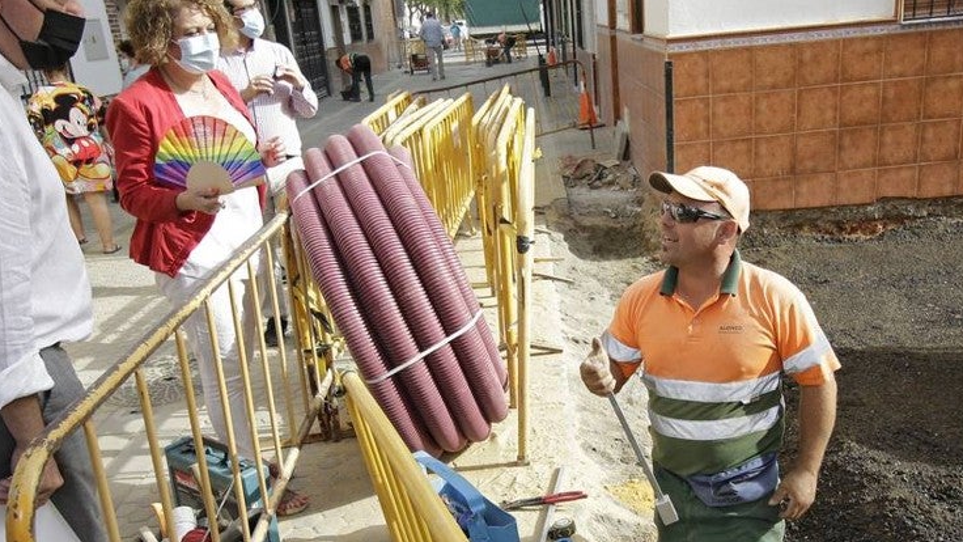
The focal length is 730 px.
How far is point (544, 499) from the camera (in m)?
2.996
